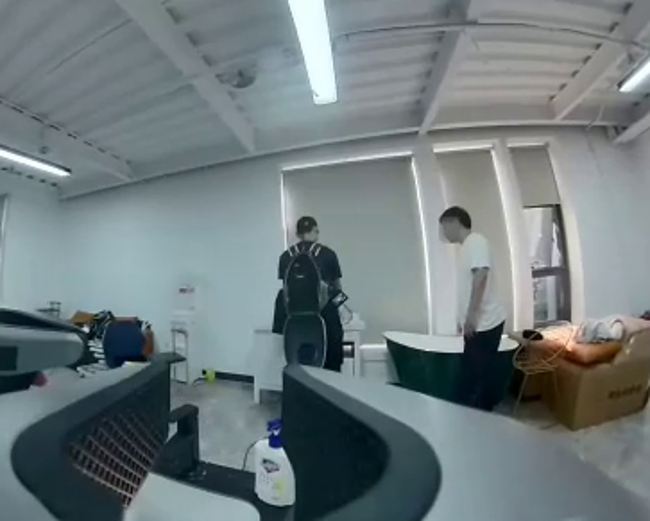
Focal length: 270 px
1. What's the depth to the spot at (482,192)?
Roughly 3020 millimeters.
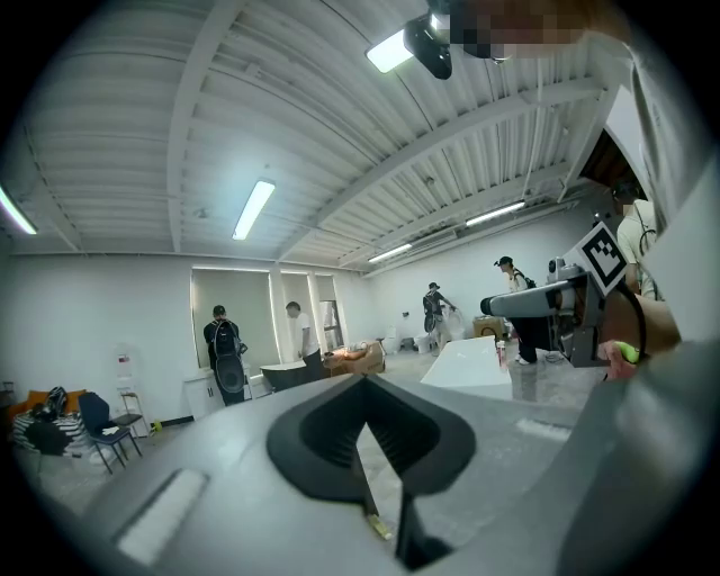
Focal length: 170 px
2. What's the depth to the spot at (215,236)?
Roughly 2172 millimeters.
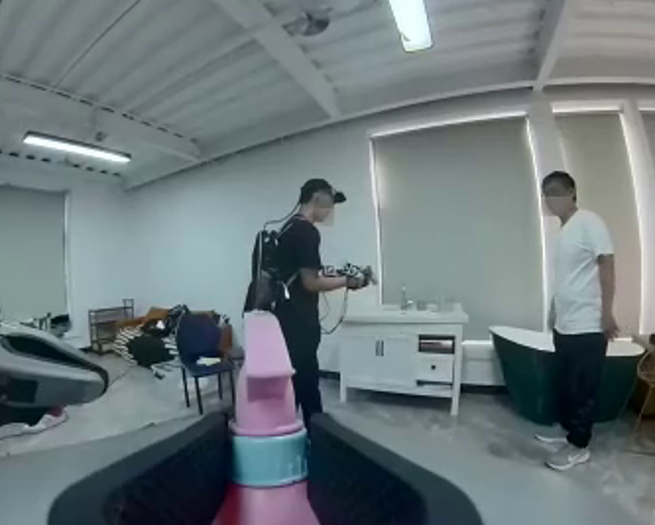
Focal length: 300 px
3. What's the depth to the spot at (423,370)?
Roughly 2215 millimeters.
